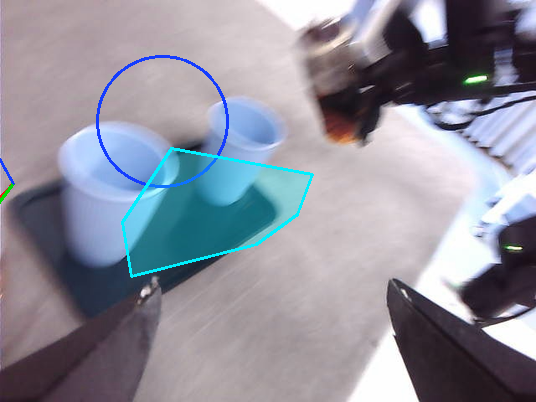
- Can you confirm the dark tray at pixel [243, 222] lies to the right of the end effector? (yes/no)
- no
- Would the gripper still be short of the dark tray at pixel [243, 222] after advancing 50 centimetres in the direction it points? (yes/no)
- no
